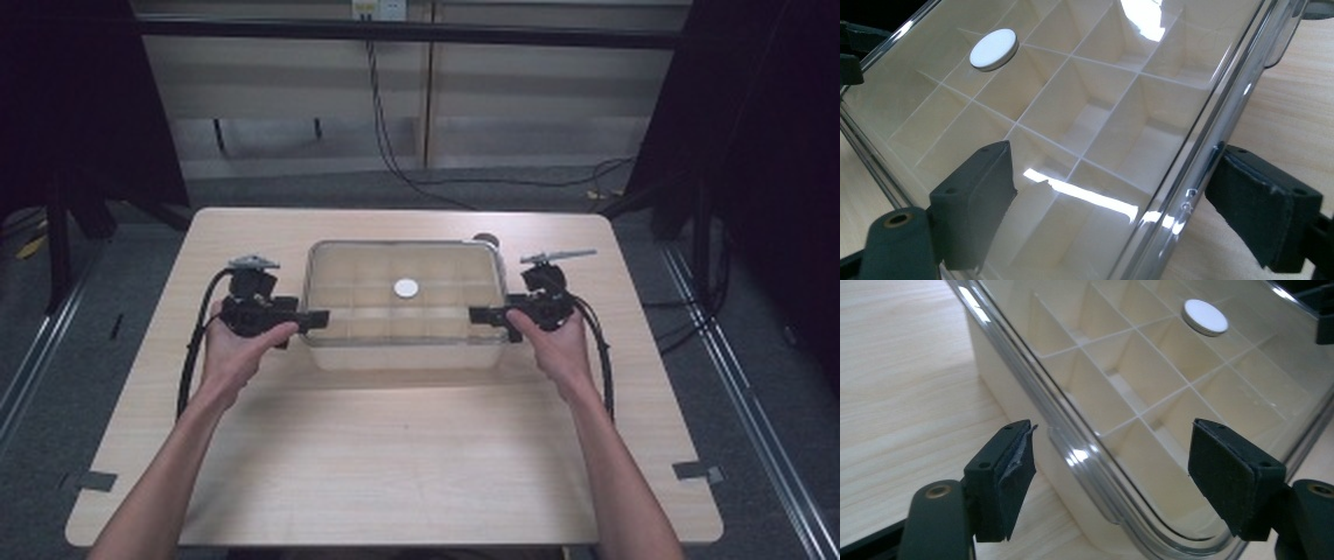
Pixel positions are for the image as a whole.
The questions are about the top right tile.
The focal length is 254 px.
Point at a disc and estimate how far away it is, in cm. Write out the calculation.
Location: (994, 49)
Endpoints: (976, 68), (1012, 32)
Size in pixels = √((1012 − 976)² + (68 − 32)²) = 51 px
Physical size ≈ 3.3 cm
Depth = focal length × physical size / size in pixels = 254 × 3.3 / 51 = 16.4 cm
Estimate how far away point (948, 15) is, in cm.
26.3
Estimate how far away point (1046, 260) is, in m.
0.146
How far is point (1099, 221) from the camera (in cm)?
16.2
